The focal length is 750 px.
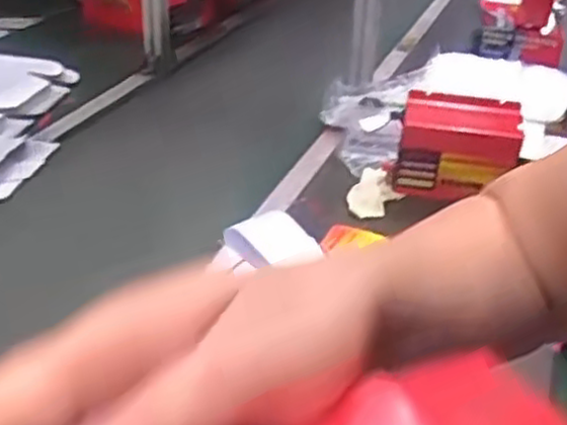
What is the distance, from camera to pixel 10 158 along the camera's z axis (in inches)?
44.05

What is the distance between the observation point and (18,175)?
1118mm

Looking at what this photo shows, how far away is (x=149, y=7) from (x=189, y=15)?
0.782 ft

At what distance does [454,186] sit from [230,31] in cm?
86.6

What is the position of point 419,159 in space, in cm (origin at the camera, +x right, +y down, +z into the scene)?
(19.4, -7.6, 107.5)

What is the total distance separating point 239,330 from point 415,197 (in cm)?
94.3

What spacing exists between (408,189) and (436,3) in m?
0.940

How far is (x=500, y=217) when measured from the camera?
35.8cm

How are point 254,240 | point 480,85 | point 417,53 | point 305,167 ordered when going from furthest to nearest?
point 417,53
point 480,85
point 305,167
point 254,240

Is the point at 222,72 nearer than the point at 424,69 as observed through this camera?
No

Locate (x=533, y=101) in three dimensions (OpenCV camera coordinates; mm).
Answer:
(501, -222, 1514)

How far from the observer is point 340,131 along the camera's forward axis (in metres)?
1.266

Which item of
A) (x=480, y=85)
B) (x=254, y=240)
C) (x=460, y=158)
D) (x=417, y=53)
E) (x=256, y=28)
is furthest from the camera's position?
(x=256, y=28)

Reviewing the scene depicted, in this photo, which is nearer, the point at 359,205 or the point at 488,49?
the point at 359,205

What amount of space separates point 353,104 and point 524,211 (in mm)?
966

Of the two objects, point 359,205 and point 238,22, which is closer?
point 359,205

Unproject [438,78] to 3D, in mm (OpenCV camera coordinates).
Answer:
(309, -266, 1499)

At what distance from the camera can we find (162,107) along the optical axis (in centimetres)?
145.6

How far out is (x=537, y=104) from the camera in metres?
1.521

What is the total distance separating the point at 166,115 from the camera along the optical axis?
1.453 meters

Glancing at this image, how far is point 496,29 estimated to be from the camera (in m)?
1.621

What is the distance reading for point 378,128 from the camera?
1212 mm

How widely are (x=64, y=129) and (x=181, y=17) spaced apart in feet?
1.594
